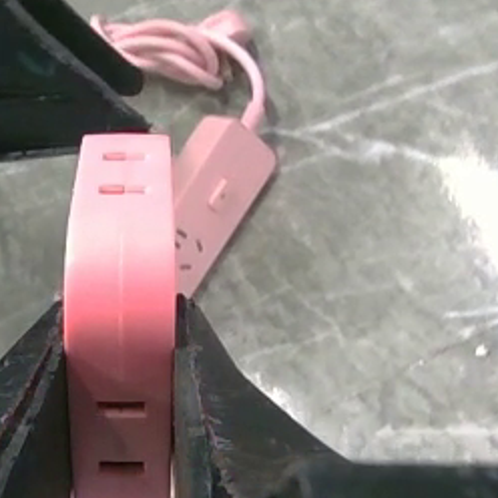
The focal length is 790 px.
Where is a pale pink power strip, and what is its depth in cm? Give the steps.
Location: (119, 266)
Edge pixels: (65, 334), (173, 334)
Apparent size = 173 - 65 = 108 px
Real size ≈ 1.6 cm
Depth = focal length × real size / apparent size = 790 × 1.6 / 108 = 11.7 cm
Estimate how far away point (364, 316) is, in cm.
38.9
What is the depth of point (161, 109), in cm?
51.4
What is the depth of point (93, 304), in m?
0.114
